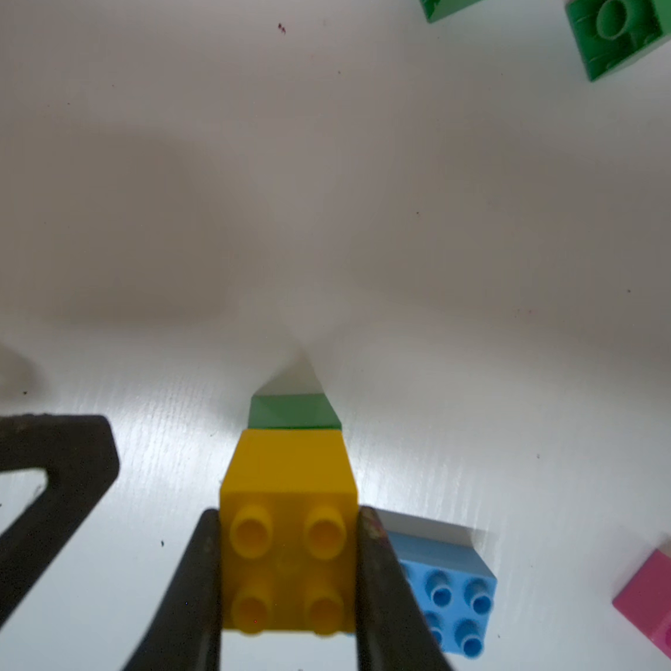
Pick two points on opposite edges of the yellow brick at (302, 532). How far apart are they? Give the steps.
Physical span ≈ 2.9 cm
Endpoints: (221, 532), (355, 532)
Span in pixels = 355 − 221 = 134 px
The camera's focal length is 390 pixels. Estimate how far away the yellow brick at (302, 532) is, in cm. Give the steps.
Distance = focal length × physical span / span in pixels = 390 × 2.9 / 134 = 8.4 cm
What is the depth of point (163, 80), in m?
0.16
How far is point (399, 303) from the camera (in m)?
0.17
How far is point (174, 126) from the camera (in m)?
0.16
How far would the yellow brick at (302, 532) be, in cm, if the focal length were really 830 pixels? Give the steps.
Distance = focal length × physical span / span in pixels = 830 × 2.9 / 134 = 18.0 cm
